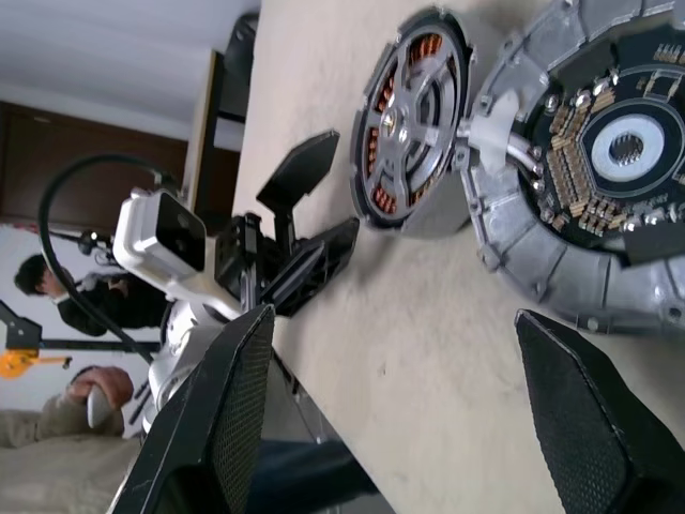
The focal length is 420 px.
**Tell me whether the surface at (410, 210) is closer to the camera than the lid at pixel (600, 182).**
No.

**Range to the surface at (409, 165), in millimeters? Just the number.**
160

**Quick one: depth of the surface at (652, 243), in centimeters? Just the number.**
8.6

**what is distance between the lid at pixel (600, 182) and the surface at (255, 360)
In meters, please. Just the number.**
0.088

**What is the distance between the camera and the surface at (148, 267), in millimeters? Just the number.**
225

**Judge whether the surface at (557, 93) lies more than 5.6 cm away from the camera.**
Yes.

